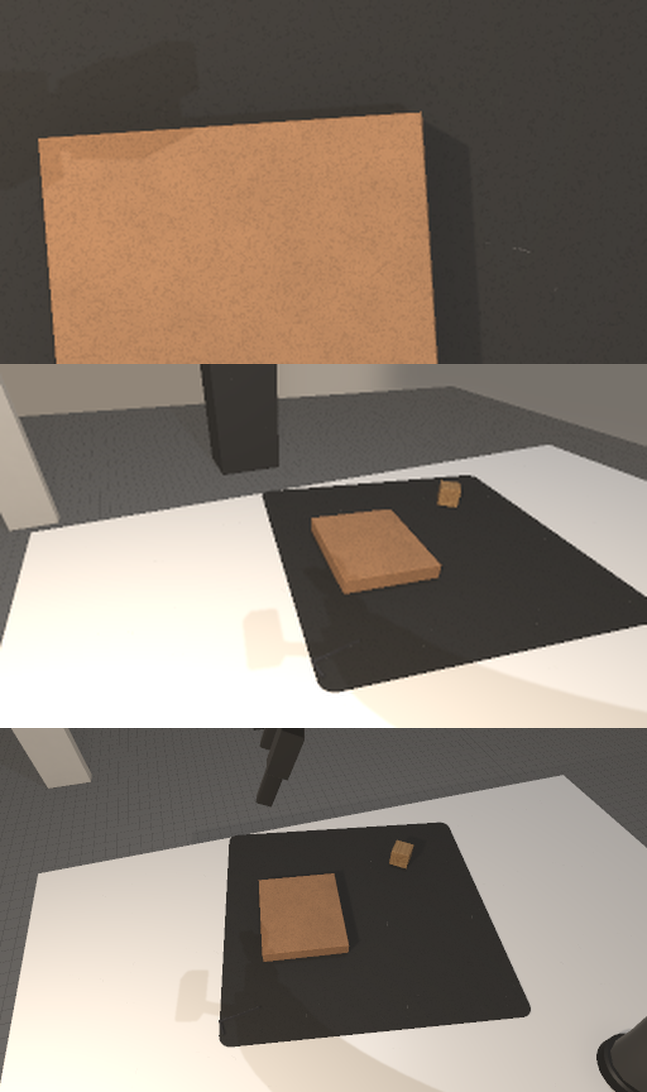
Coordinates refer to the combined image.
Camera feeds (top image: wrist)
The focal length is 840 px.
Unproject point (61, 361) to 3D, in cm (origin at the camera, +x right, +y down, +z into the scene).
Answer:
(-10.7, 7.3, 34.4)

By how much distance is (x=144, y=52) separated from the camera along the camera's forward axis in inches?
14.22

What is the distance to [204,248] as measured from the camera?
0.348 m

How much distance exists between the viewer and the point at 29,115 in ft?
1.174

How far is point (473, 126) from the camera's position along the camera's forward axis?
14.94 inches

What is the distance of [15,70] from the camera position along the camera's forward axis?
1.167 feet

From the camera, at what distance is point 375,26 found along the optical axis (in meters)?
0.371

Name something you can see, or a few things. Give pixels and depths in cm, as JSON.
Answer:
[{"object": "box", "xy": [241, 288], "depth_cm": 35.0}]

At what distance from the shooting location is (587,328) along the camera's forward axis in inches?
15.44

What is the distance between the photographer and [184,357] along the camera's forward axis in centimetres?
35.0
